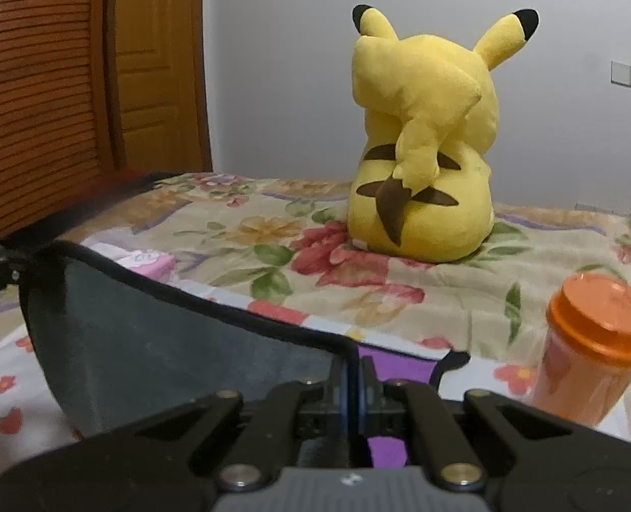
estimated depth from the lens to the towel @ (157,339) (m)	0.177
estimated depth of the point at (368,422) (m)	0.086
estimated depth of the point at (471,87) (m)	0.441
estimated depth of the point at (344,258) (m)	0.562
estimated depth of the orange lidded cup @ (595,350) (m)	0.158
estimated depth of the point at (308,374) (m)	0.154
